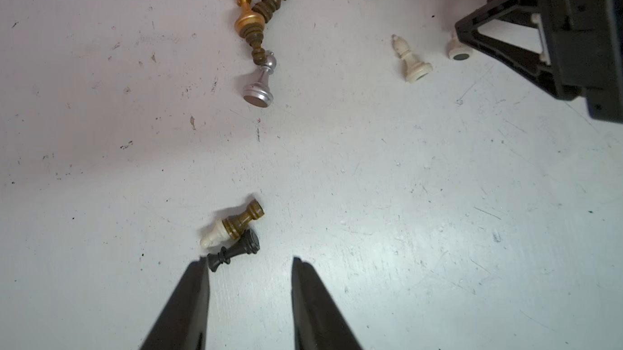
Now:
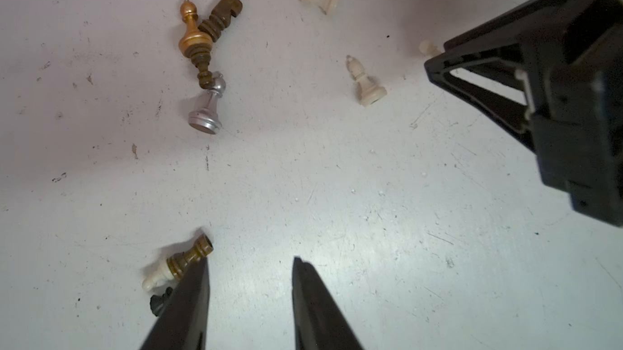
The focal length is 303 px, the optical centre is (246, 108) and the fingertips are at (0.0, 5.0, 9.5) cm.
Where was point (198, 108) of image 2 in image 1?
[251, 82]
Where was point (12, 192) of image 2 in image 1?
[86, 158]
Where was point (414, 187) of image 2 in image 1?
[460, 162]
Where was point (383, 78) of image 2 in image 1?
[428, 56]
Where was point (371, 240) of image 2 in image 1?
[416, 212]
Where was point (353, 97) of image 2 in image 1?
[398, 74]
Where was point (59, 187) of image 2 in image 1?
[126, 154]
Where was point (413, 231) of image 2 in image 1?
[459, 205]
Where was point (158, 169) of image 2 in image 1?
[213, 139]
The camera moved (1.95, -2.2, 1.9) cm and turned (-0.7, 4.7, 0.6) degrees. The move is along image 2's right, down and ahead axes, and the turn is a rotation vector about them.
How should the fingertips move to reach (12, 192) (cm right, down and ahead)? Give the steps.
Match in image 1: (86, 158)
Lens distortion: small
Corrected for the turn = (86, 158) rotated by (0.7, -4.7, -0.6) degrees = (54, 158)
Shift in x = 54 - 12 = 42 px
Pixels from centre = 54 - 246 = -192 px
Depth = (focal length × move right - pixels from centre × move ahead) / shift = (303 × 1.95 - (-192) × 1.9) / 42 = (590.85 - (-364.8)) / 42 = 955.65 / 42 = 22.8 cm
Right of the camera ≈ -17.7 cm
Down from the camera ≈ 6.0 cm
Offset = (right, down, depth) - fingertips = (-17.7, 6.0, 22.8) - (0.0, 5.0, 9.5) = (-17.7, 1.0, 13.3) cm
Would closing now pinch that exact spot? no
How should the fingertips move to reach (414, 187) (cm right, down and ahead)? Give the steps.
Match in image 1: (460, 162)
Lens distortion: small
Corrected for the turn = (460, 162) rotated by (0.7, -4.7, -0.6) degrees = (425, 154)
Shift in y = 154 - 187 = -33 px
Pixels from centre = 154 - 108 = 46 px
Depth = (focal length × move down - pixels from centre × move ahead) / shift = (303 × (-2.2) - 46 × 1.9) / (-33) = (-666.6 - 87.4) / (-33) = -754 / (-33) = 22.8 cm
Right of the camera ≈ 12.6 cm
Down from the camera ≈ 5.6 cm
Offset = (right, down, depth) - fingertips = (12.6, 5.6, 22.8) - (0.0, 5.0, 9.5) = (12.6, 0.6, 13.3) cm
Would closing now pinch that exact spot? no
